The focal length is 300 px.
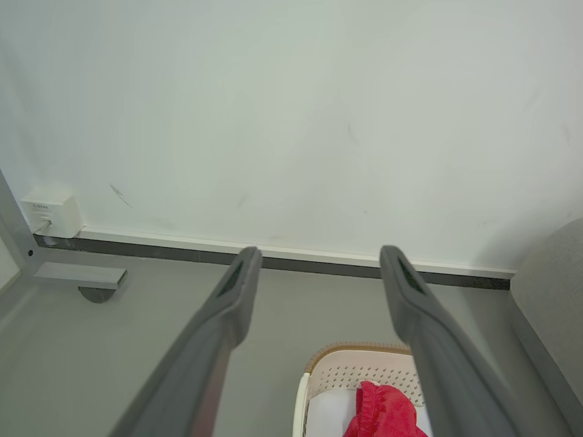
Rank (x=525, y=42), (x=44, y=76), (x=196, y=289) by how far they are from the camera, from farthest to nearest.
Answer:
1. (x=196, y=289)
2. (x=44, y=76)
3. (x=525, y=42)

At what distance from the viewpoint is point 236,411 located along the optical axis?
0.487 m

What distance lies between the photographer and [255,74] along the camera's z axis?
1.740ft

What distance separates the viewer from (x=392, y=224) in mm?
685

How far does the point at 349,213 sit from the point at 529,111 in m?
0.401

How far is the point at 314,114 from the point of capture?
1.839 ft

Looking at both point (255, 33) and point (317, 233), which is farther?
point (317, 233)

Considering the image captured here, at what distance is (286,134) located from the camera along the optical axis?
23.00 inches

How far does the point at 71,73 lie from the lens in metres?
0.546

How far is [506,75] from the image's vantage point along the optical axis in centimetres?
49.9

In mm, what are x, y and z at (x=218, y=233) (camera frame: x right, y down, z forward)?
(-172, 38, 724)

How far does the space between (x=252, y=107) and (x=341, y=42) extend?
18.9 centimetres

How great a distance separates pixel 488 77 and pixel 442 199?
0.250m

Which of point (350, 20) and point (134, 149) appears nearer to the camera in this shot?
point (350, 20)

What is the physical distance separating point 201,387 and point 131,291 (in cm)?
71.5

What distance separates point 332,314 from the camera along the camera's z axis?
2.205ft

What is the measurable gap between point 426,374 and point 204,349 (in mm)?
53

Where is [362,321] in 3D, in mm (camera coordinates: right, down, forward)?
(164, 237, 661)

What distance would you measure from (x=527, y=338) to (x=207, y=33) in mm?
845

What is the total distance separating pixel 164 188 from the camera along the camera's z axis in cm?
66.5

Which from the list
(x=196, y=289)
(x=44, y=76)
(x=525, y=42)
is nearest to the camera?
(x=525, y=42)

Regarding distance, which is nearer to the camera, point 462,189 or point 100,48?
point 100,48

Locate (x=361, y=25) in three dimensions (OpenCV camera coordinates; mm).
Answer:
(113, -314, 480)
